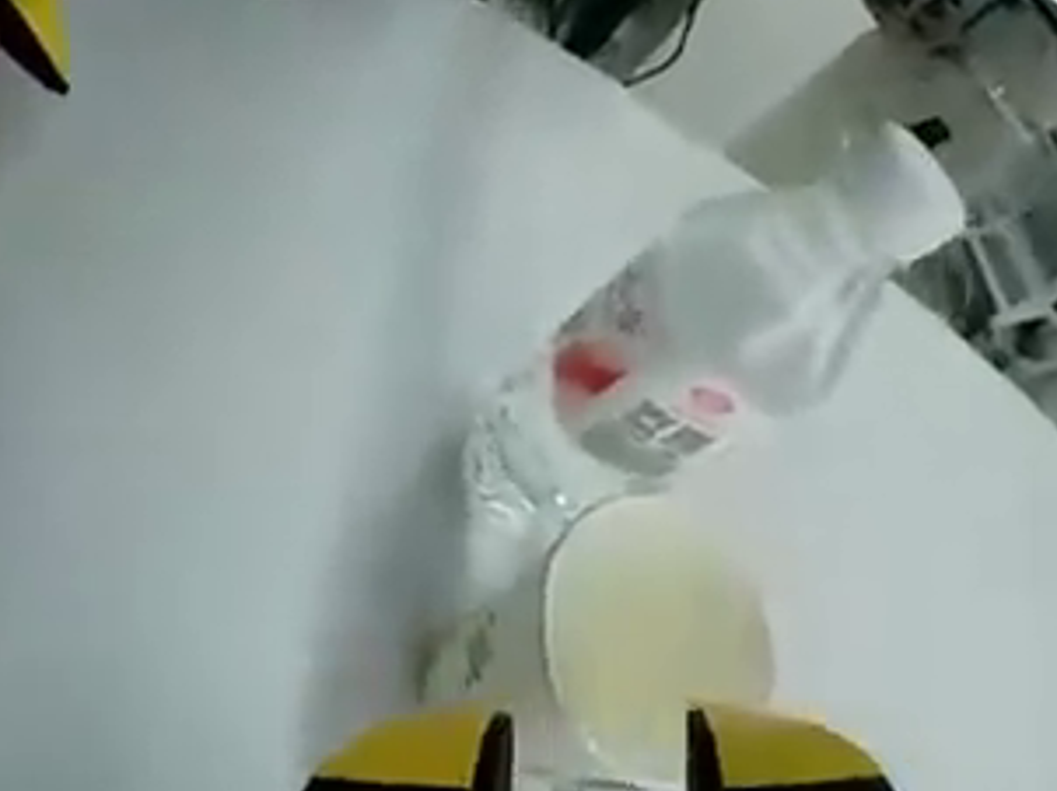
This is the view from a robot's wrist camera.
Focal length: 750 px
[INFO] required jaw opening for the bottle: 2 inches.
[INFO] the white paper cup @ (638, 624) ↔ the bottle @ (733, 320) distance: 3 inches.
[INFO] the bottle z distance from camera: 7 inches.
